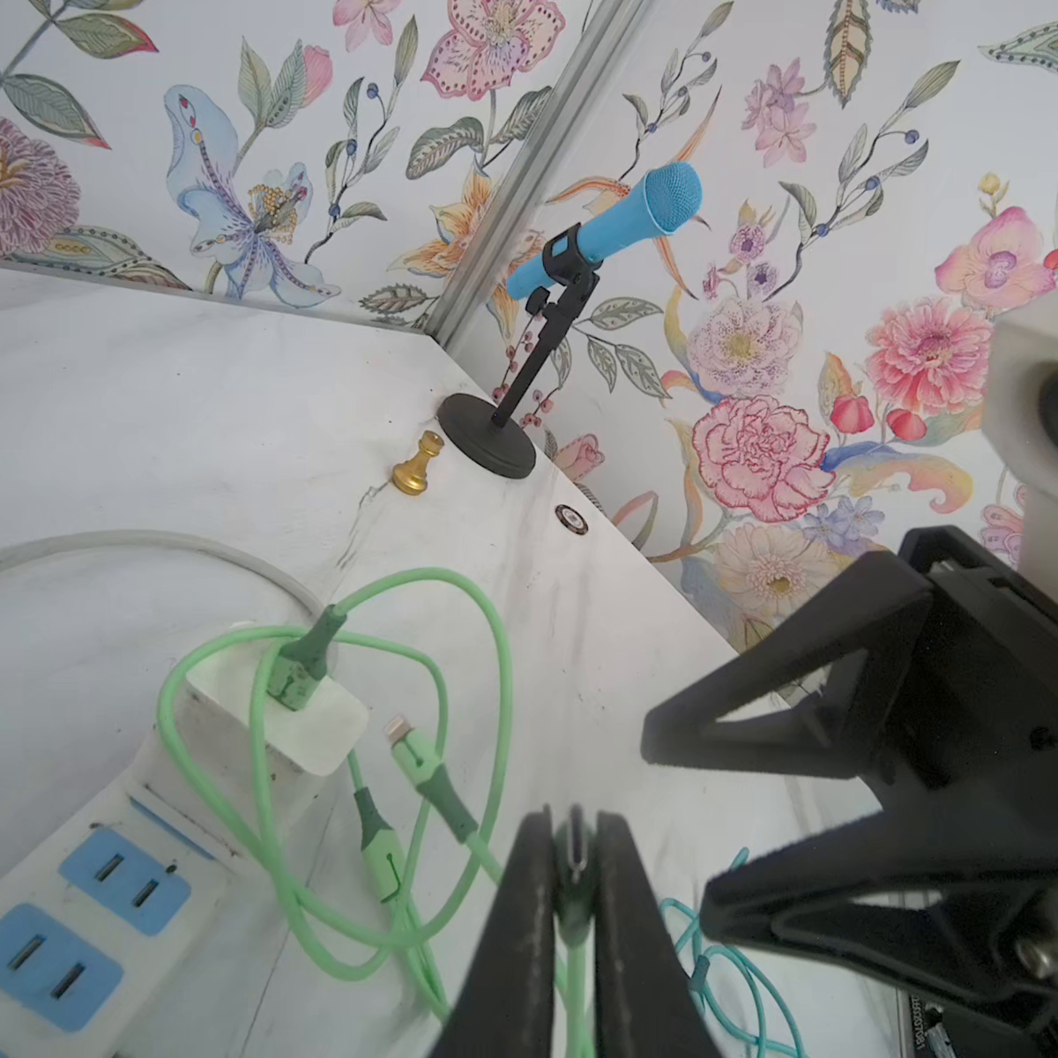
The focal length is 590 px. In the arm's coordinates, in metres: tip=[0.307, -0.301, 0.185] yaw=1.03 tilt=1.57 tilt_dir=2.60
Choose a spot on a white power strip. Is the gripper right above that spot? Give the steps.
White power strip: pixel (54, 957)
Spot straight below the gripper: (579, 851)
Gap right in the picture ≈ -0.067 m
Gap up in the picture ≈ 0.028 m (as if seen from straight overhead; perspective puts the point's pixel below the landing spot)
Picture right, in the arm's axes = (cos(yaw), sin(yaw)) = (cos(1.03), sin(1.03)) = (0.515, 0.857)
Picture up, in the arm's axes = (-sin(yaw), cos(yaw)) = (-0.857, 0.515)
Move = gap right × picture right + gap up × picture up = -0.067 × (0.515, 0.857) + 0.028 × (-0.857, 0.515) = (-0.059, -0.043) m
New position = tip + move = (0.307, -0.301) + (-0.059, -0.043) = (0.248, -0.344) m
Distance to move = √((-0.059)² + (-0.043)²) = 0.073 m
Lined up (within 0.02 m)? 0.073 ≥ 0.02, so no
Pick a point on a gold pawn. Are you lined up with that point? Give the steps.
Gold pawn: pixel (413, 472)
Spot straight below the gripper: (579, 851)
Gap right in the picture ≈ -0.051 m
Gap up in the picture ≈ 0.366 m
Picture right, in the arm's axes = (cos(yaw), sin(yaw)) = (cos(1.03), sin(1.03)) = (0.515, 0.857)
Picture up, in the arm's axes = (-sin(yaw), cos(yaw)) = (-0.857, 0.515)
Move = gap right × picture right + gap up × picture up = -0.051 × (0.515, 0.857) + 0.366 × (-0.857, 0.515) = (-0.340, 0.145) m
New position = tip + move = (0.307, -0.301) + (-0.340, 0.145) = (-0.033, -0.156) m
Distance to move = √((-0.340)² + 0.145²) = 0.370 m
Lined up (within 0.02 m)? 0.370 ≥ 0.02, so no
